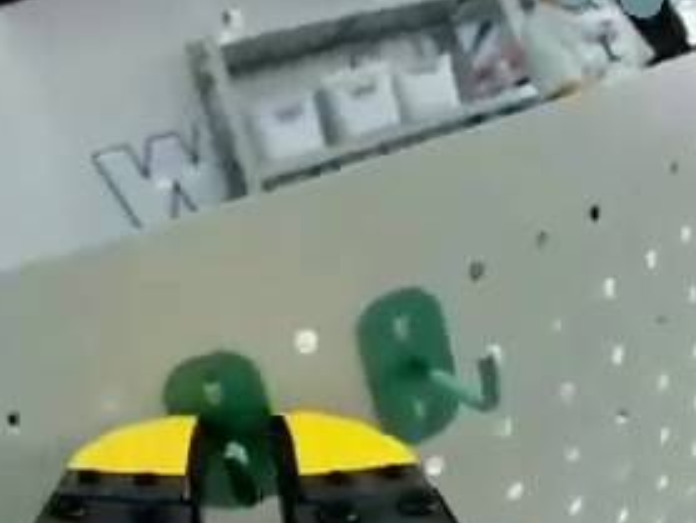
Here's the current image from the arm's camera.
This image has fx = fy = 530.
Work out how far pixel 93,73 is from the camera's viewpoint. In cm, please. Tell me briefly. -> The camera depth at pixel 93,73 is 226.7 cm.
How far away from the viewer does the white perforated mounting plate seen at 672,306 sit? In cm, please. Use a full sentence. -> Judging by eye, the white perforated mounting plate seen at 672,306 is 18.2 cm from the camera.
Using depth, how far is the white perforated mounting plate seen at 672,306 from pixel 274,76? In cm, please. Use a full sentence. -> The distance of the white perforated mounting plate seen at 672,306 from pixel 274,76 is about 252.3 cm.
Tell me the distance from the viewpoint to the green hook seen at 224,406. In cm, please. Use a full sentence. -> The depth of the green hook seen at 224,406 is 12.6 cm.
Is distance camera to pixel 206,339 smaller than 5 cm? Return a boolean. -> False
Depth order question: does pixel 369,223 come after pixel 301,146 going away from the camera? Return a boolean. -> False
